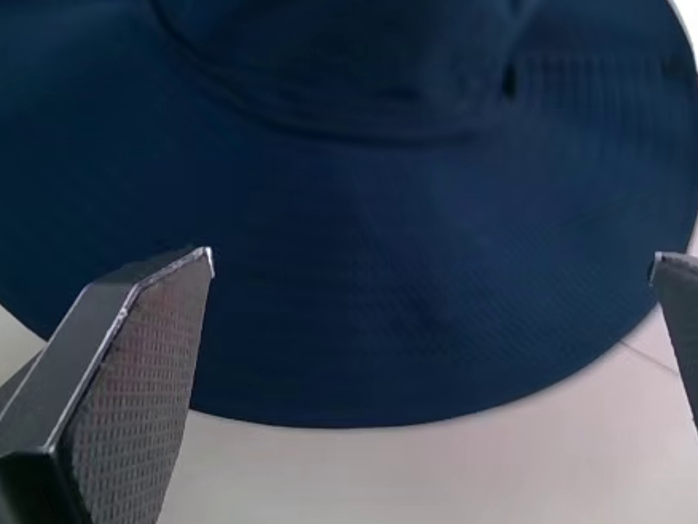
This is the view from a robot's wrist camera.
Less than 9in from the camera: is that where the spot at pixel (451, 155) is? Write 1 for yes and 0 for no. 1
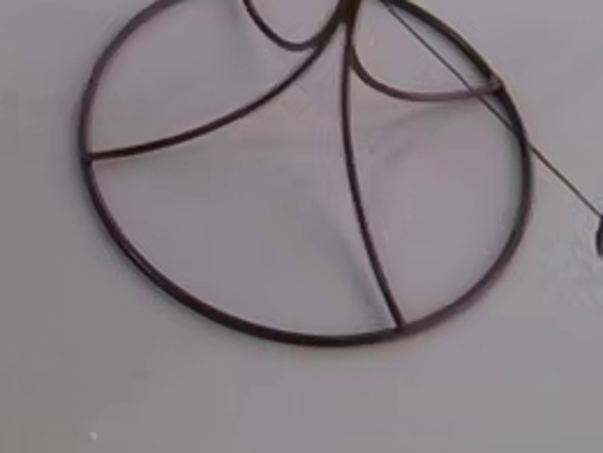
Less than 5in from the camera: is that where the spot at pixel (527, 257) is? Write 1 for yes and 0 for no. 0
